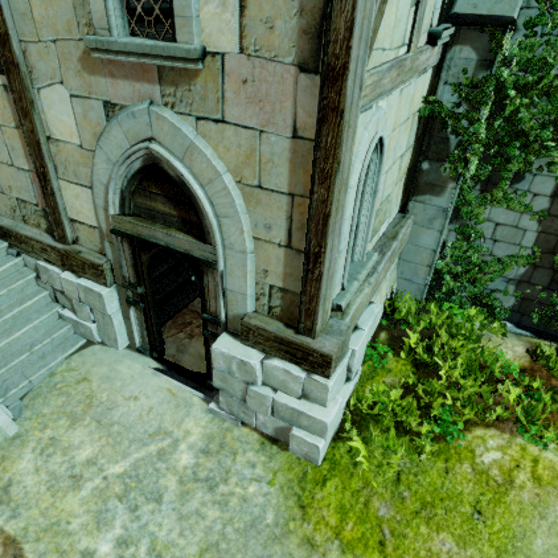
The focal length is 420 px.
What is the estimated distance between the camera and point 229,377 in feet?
18.6

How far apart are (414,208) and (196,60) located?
5059 millimetres

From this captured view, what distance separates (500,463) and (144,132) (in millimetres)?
6117

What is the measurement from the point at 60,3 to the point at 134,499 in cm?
586

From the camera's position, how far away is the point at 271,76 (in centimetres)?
381

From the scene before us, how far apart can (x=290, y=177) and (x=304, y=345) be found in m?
1.95

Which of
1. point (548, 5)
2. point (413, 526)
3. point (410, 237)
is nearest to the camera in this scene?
point (413, 526)

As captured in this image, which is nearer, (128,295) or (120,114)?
(120,114)

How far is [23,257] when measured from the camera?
7.26 m

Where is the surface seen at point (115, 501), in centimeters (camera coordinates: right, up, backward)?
(-210, -285, -522)

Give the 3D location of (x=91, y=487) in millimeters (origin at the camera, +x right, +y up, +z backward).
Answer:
(-2467, -2737, -5357)

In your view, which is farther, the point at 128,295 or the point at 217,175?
the point at 128,295

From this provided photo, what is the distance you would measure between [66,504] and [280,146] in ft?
16.6

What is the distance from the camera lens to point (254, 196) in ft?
14.9

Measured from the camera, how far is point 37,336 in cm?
695

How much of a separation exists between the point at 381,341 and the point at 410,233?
2.13 m

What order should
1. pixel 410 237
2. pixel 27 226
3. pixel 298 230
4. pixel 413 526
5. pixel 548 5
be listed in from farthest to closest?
pixel 410 237
pixel 27 226
pixel 548 5
pixel 413 526
pixel 298 230

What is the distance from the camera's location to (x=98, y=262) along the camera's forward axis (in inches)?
244

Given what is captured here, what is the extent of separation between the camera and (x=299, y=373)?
5127 millimetres

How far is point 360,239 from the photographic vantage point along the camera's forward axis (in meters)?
6.03

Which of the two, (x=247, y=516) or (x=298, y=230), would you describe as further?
(x=247, y=516)

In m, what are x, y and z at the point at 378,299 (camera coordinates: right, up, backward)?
(1.74, -0.37, -7.58)

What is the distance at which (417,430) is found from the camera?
5979mm
